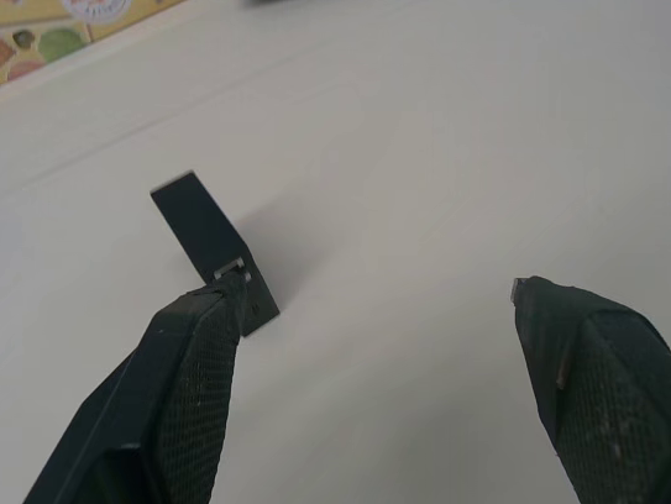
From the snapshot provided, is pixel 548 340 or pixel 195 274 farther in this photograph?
pixel 195 274

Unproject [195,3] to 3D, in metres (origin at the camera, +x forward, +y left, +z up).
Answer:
(0.353, 0.102, 0.182)

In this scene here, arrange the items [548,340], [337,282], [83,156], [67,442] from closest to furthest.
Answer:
[67,442], [548,340], [337,282], [83,156]

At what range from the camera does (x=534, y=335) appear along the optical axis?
8.6 centimetres

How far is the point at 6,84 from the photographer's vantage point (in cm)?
33.9

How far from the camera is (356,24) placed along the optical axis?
0.307 metres

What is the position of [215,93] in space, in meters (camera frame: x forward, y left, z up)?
(0.296, 0.073, 0.097)

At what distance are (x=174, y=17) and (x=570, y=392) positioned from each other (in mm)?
367

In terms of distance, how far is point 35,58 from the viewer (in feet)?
1.103

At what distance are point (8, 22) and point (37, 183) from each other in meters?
0.120

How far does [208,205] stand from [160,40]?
21.2 cm

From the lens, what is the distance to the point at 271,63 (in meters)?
0.301

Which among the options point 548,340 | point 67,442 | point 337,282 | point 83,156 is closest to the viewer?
point 67,442

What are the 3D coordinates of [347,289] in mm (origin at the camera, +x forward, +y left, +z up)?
(204, -5, -16)

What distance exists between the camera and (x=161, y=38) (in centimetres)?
33.7

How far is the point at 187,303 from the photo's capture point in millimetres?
84

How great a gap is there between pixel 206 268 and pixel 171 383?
0.368ft

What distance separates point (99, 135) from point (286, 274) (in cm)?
16.7

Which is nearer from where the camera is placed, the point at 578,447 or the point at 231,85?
the point at 578,447

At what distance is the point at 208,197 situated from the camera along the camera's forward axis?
0.616ft

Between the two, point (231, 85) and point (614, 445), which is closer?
point (614, 445)

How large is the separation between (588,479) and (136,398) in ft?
0.211

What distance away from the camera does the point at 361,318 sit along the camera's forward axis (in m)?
0.190
